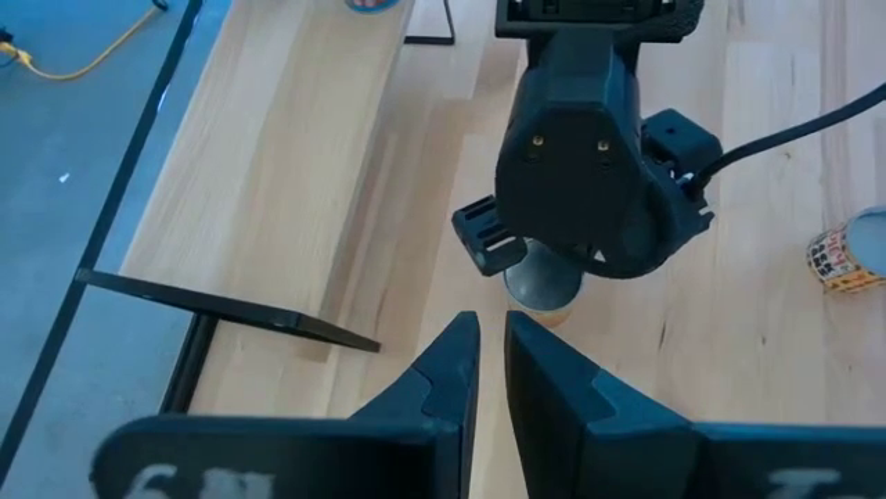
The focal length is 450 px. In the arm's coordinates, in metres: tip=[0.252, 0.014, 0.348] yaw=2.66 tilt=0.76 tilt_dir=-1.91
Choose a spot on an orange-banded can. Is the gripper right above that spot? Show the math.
Orange-banded can: at (847, 251)
Going straight down, the gripper lands at: (506, 414)
Gap right in the image ≈ 0.300 m
Gap up in the image ≈ 0.125 m
Image right, in the arm's axes = (cos(yaw), sin(yaw)) = (cos(2.66), sin(2.66)) = (-0.886, 0.463)
Image up, in the arm's axes = (-sin(yaw), cos(yaw)) = (-0.463, -0.886)
Move = gap right × image right + gap up × image up = 0.300 × (-0.886, 0.463) + 0.125 × (-0.463, -0.886) = (-0.324, 0.028) m
Target = tip + move = (0.252, 0.014) + (-0.324, 0.028) = (-0.072, 0.042) m
Distance to move = √((-0.324)² + 0.028²) = 0.325 m
Lined up (within 0.02 m)? 0.325 ≥ 0.02, so no
